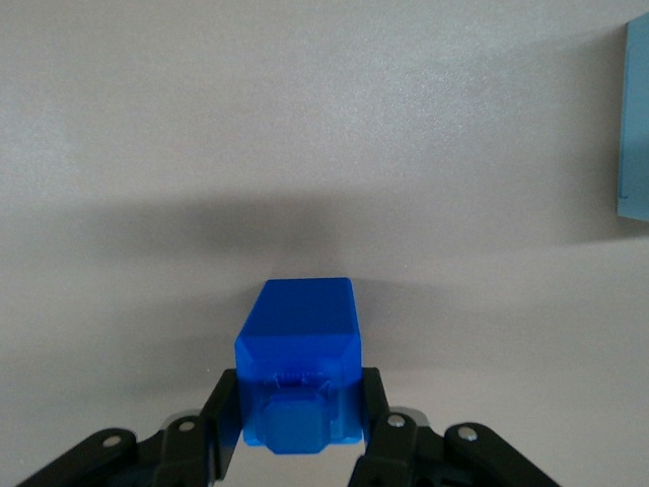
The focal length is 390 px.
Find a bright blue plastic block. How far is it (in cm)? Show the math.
Location: (300, 354)
Edges: (236, 368), (361, 364)
Size in pixels = √((361 - 236)² + (368 - 364)²) = 125 px
Real size ≈ 4.5 cm
Depth = focal length · real size / size in pixels = 390 · 4.5 / 125 = 14.0 cm
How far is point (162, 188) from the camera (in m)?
0.19
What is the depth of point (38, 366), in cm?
21.2
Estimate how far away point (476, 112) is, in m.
0.18
